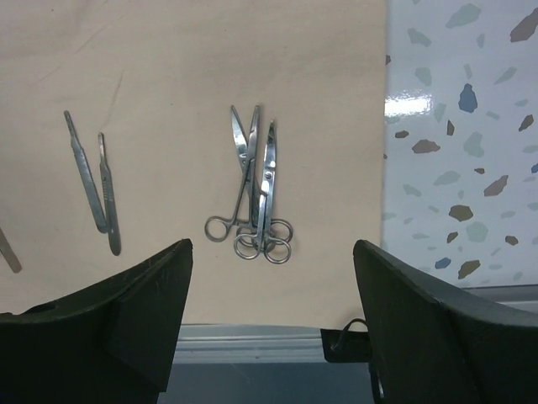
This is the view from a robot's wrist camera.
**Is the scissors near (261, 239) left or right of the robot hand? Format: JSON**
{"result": "left"}

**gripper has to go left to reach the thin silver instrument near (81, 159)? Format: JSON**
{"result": true}

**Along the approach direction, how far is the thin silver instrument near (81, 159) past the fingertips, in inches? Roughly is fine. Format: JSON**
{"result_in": 6}

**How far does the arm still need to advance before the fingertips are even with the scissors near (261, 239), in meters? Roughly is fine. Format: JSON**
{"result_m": 0.10}

